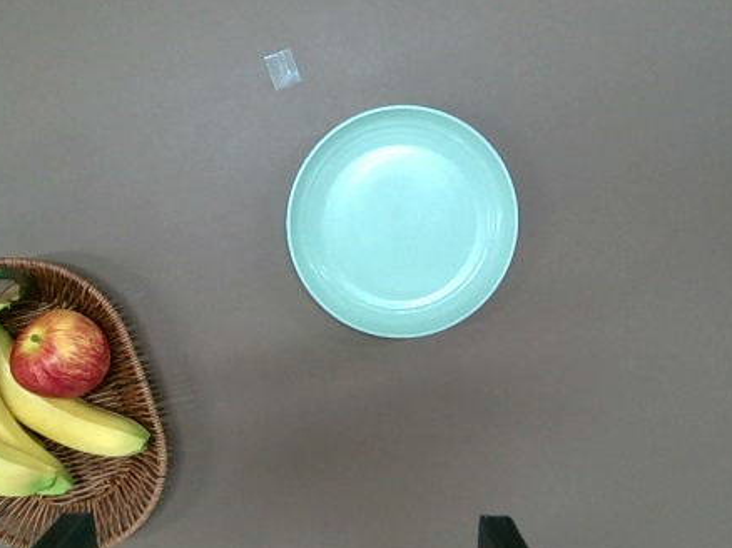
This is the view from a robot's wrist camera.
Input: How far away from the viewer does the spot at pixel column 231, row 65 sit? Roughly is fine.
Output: 553 mm, roughly.
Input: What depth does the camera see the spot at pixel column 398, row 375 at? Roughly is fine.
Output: The depth is 595 mm.
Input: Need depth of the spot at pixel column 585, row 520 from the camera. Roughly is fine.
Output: 622 mm from the camera.
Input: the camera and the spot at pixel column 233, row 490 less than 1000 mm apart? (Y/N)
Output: Y
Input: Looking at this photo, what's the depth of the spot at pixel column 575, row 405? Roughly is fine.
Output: The camera is 608 mm from the spot at pixel column 575, row 405.
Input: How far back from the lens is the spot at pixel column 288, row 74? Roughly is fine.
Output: Maybe 556 mm.
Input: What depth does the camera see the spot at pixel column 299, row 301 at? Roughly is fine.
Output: That's 582 mm.
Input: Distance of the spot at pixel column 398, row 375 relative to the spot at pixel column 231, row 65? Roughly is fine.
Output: About 311 mm apart.
